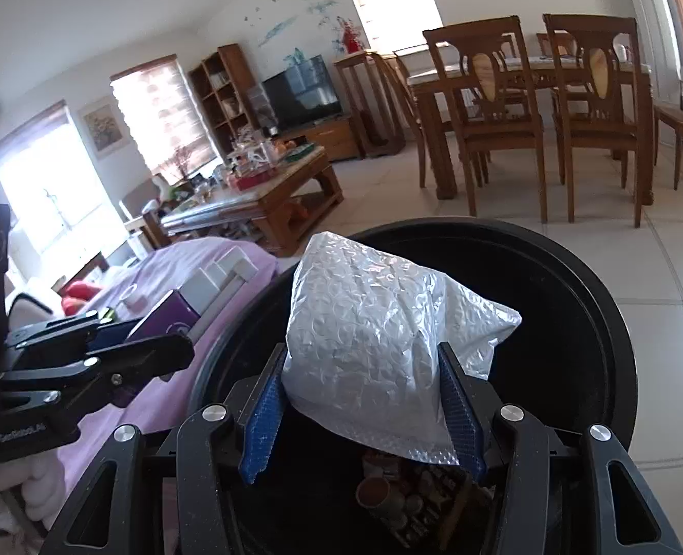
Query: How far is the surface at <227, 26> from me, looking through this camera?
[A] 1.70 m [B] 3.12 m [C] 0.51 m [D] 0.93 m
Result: B
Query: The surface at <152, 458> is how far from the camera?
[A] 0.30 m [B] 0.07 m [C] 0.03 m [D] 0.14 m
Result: B
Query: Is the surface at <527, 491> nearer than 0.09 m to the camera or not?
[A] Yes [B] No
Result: A
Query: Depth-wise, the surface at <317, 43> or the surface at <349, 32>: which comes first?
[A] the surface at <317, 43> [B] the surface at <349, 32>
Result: B
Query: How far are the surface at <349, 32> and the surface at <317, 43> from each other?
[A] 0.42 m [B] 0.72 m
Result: B
